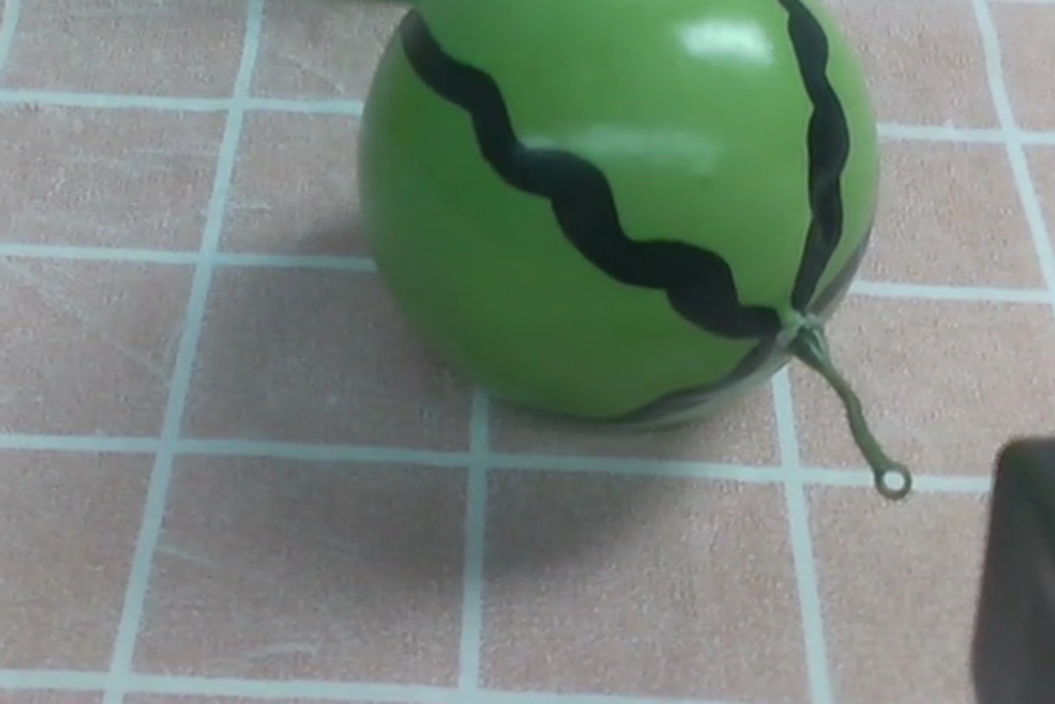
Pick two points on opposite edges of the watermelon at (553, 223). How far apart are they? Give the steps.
Real size ≈ 7.2 cm
Edges: (370, 242), (875, 192)
Apparent size = sqrt((875 - 370)^2 + (242 - 192)^2) = 507 px
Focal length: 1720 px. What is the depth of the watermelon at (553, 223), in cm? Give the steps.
Depth = focal length * real size / apparent size = 1720 * 7.2 / 507 = 24.4 cm
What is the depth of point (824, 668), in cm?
24.5
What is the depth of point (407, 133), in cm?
24.2
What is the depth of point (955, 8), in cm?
35.4
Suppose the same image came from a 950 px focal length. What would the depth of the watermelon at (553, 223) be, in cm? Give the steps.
Depth = focal length * real size / apparent size = 950 * 7.2 / 507 = 13.5 cm
